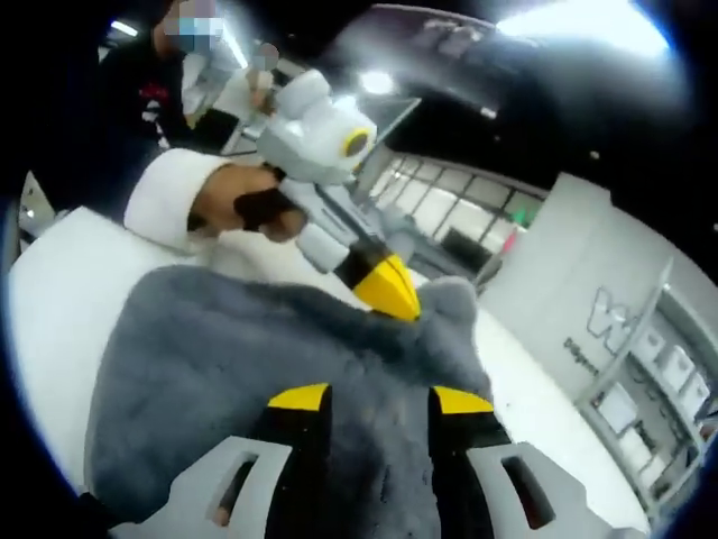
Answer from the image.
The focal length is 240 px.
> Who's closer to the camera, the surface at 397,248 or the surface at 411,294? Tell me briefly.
The surface at 411,294 is closer.
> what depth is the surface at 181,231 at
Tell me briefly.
Looks like 153 millimetres.
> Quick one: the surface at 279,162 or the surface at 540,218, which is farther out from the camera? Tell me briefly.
The surface at 540,218, by depth.
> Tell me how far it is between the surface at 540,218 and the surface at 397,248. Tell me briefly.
roughly 1757 millimetres
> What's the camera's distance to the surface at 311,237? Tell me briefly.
The surface at 311,237 sits about 146 millimetres away.
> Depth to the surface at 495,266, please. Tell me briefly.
Maybe 2471 millimetres.
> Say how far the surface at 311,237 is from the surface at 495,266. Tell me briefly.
Just about 2724 millimetres.
